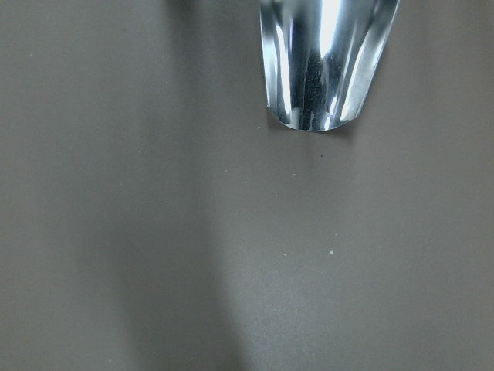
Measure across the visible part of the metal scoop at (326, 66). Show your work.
Real span ≈ 8.3 cm
Edge pixels: (263, 66), (377, 66)
Apparent span = 377 − 263 = 114 px
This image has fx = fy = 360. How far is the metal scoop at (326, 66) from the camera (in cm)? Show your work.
Depth = focal length × real span / apparent span = 360 × 8.3 / 114 = 26.2 cm
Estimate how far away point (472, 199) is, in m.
0.292
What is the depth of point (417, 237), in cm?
29.4
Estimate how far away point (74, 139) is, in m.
0.293
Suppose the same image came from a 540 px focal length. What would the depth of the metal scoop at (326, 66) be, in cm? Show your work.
Depth = focal length × real span / apparent span = 540 × 8.3 / 114 = 39.3 cm
